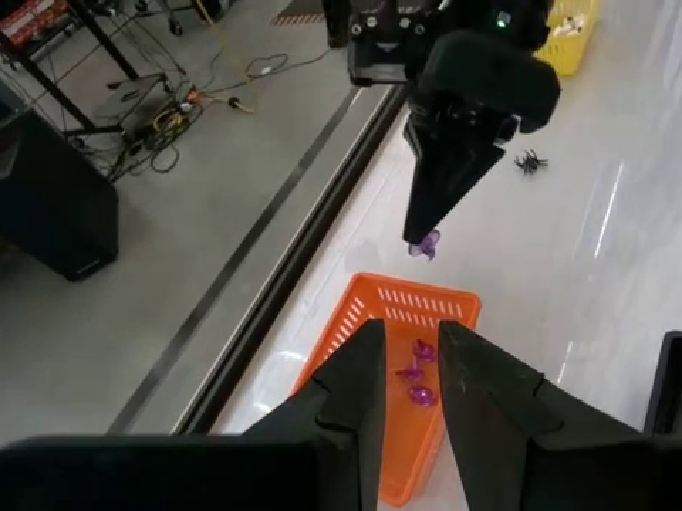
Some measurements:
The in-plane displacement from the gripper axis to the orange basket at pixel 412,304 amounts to 2 centimeters to the right and 11 centimeters down.
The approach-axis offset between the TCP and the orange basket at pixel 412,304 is 25 centimeters.
